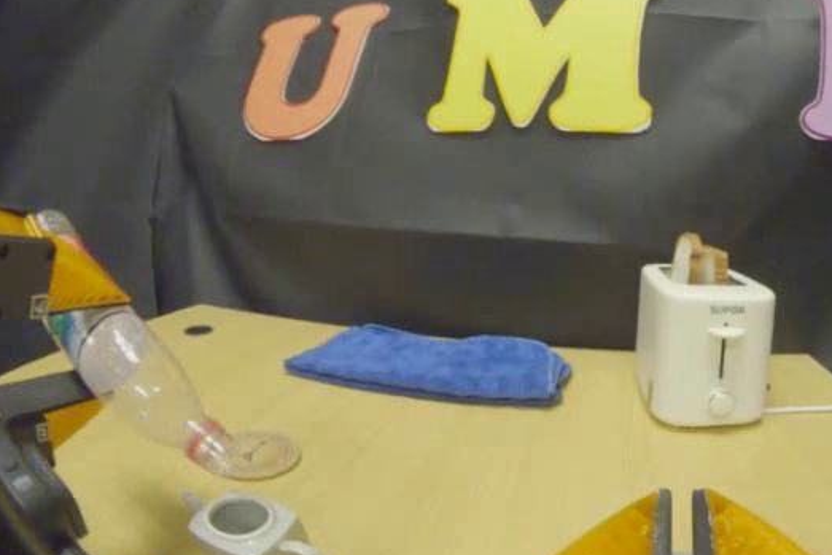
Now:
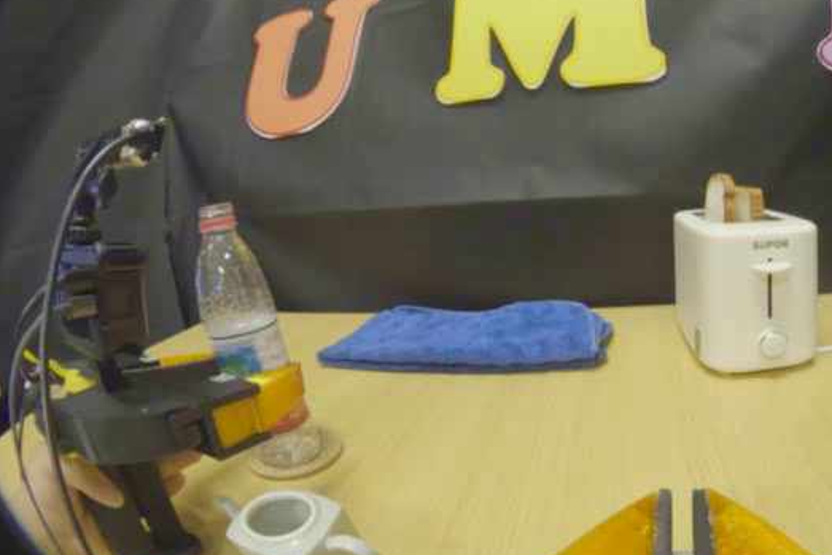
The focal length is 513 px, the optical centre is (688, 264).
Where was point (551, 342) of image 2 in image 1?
[509, 379]
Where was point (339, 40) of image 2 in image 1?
[342, 52]
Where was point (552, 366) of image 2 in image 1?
[508, 402]
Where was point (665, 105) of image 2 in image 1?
[645, 158]
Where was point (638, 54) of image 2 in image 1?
[626, 104]
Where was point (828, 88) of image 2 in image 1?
[806, 153]
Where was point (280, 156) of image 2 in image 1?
[271, 160]
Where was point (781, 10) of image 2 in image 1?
[770, 71]
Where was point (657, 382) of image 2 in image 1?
[608, 427]
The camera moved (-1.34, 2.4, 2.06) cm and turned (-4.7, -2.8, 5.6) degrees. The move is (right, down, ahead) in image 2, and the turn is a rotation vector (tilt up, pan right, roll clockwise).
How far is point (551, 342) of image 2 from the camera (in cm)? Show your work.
In image 1: (509, 379)
Lens distortion: too large to triangulate
Depth: about 55.9 cm
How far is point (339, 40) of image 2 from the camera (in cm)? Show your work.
In image 1: (342, 52)
Lens distortion: too large to triangulate
Depth: about 68.5 cm
